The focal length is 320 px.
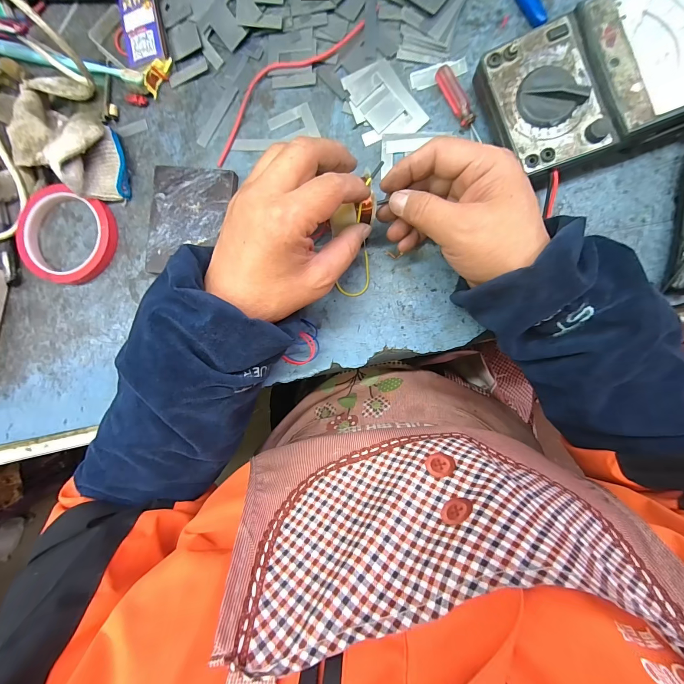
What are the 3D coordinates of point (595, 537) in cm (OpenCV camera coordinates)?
(13.9, 10.7, 17.7)

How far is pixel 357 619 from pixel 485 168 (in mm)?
264

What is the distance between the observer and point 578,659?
0.425 feet

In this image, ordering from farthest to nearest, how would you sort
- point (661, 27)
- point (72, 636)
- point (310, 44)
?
point (310, 44)
point (661, 27)
point (72, 636)

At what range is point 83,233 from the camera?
0.339 m

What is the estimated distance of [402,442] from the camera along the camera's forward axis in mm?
217

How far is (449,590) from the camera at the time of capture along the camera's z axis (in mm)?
136

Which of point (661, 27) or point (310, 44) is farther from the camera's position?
point (310, 44)

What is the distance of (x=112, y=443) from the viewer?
0.266 m

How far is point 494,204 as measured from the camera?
0.213m

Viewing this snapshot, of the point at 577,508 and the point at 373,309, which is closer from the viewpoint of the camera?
the point at 577,508

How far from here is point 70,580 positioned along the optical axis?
0.196 m

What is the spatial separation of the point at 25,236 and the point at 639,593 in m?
0.552

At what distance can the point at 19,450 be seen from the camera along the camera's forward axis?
373mm

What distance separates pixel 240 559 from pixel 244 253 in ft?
0.592

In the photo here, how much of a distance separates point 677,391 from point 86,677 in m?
0.400

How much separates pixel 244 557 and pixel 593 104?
0.411 meters

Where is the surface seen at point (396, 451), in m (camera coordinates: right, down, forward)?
(0.036, 0.072, 0.212)

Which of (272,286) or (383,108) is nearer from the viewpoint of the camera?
(272,286)

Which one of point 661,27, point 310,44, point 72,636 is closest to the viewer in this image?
point 72,636

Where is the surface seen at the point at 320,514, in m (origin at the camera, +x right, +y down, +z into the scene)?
(-0.013, 0.103, 0.193)

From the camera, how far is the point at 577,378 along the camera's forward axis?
23.0cm

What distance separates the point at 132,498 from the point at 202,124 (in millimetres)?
356
